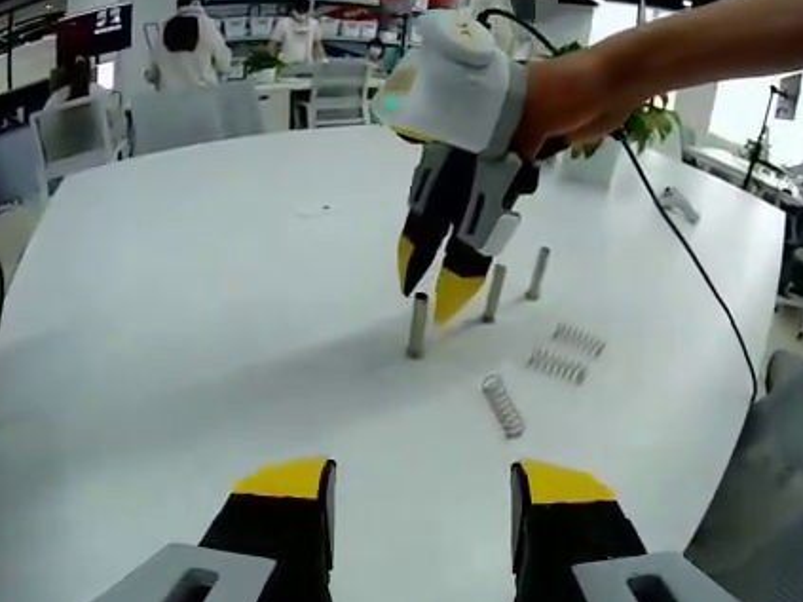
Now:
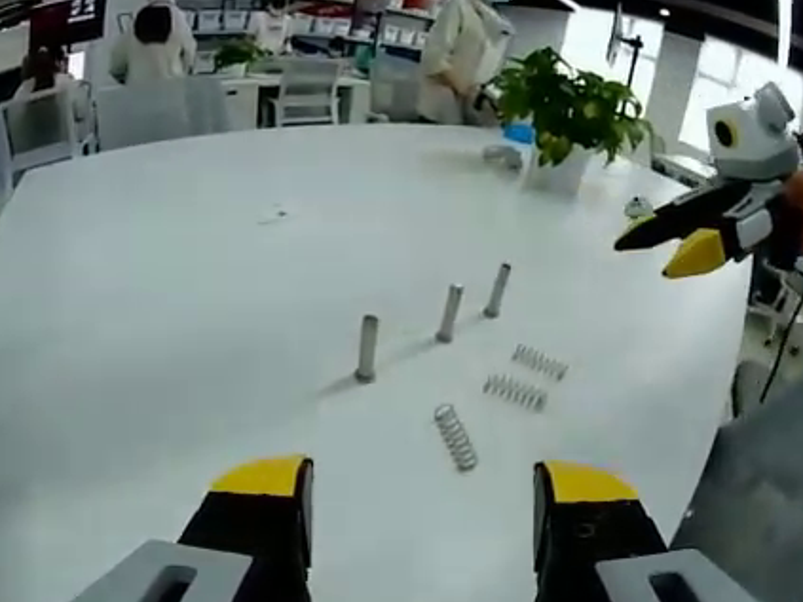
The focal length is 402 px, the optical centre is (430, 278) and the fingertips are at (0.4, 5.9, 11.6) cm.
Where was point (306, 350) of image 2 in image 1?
[355, 331]
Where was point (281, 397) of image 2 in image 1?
[333, 375]
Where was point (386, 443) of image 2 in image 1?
[436, 414]
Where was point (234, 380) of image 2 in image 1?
[285, 361]
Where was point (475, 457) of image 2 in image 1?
[522, 424]
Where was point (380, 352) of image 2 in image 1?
[429, 330]
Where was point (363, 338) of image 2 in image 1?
[414, 317]
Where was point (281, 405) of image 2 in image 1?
[333, 382]
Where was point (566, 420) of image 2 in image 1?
[602, 395]
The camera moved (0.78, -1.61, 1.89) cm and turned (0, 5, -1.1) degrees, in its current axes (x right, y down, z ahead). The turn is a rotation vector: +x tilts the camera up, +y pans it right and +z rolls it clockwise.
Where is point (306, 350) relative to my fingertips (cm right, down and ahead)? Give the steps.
Match in image 1: (355, 331)
Lens distortion: too large to triangulate
Depth ≈ 32.6 cm
Right of the camera ≈ -10.5 cm
Down from the camera ≈ 6.1 cm
Offset = (right, down, depth) - fingertips = (-10.5, 6.1, 32.6) - (0.4, 5.9, 11.6) = (-10.9, 0.2, 21.0) cm
Between the fingers? no
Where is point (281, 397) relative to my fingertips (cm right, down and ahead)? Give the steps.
Match in image 1: (333, 375)
Lens distortion: too large to triangulate
Depth ≈ 27.7 cm
Right of the camera ≈ -11.1 cm
Down from the camera ≈ 8.9 cm
Offset = (right, down, depth) - fingertips = (-11.1, 8.9, 27.7) - (0.4, 5.9, 11.6) = (-11.5, 3.0, 16.1) cm
Between the fingers? no
